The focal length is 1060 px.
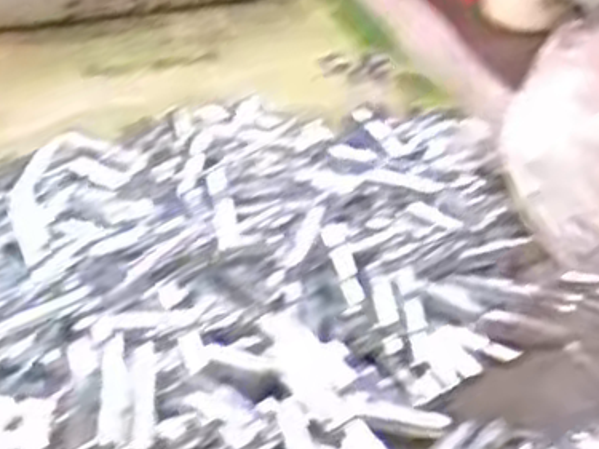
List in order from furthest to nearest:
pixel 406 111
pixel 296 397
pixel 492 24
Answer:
pixel 492 24 > pixel 406 111 > pixel 296 397

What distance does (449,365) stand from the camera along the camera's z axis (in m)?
0.503

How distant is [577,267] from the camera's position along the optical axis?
577 millimetres

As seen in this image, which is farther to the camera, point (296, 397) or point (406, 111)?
point (406, 111)

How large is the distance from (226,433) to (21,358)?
0.283 ft

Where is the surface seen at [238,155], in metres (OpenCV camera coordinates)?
(-0.032, -0.037, 0.575)

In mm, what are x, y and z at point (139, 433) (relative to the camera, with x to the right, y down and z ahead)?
(-58, 77, 389)

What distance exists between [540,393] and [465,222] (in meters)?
0.110

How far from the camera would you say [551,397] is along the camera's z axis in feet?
1.655

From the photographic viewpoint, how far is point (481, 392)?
503 mm

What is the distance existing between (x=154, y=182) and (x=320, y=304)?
0.380 feet

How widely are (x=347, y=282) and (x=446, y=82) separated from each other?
0.288m

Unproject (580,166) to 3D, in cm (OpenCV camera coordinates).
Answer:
(17.2, -3.5, 63.6)

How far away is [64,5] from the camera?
0.738 m

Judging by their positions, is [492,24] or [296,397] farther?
[492,24]

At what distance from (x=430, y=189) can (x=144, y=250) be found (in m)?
0.177

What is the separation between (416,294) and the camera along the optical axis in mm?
514

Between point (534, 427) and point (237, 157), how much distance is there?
0.692ft

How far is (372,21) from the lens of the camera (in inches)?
31.52

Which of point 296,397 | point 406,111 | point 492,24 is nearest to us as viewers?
point 296,397

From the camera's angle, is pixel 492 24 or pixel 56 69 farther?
pixel 492 24

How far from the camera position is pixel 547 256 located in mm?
578

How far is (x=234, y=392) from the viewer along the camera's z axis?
1.430 feet
